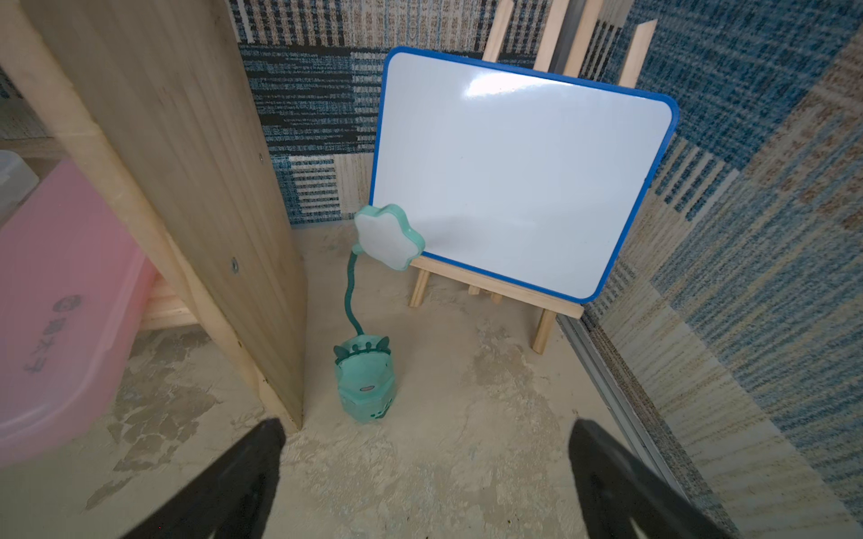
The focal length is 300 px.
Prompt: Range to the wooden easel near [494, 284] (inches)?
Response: roughly 15.0 in

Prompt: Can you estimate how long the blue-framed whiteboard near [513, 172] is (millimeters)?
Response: roughly 299 mm

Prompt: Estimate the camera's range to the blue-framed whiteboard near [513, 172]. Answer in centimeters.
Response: roughly 33.6 cm

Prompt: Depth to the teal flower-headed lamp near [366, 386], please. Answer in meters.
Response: roughly 0.290 m

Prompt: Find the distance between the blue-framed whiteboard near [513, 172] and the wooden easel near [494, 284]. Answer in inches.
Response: roughly 5.0 in

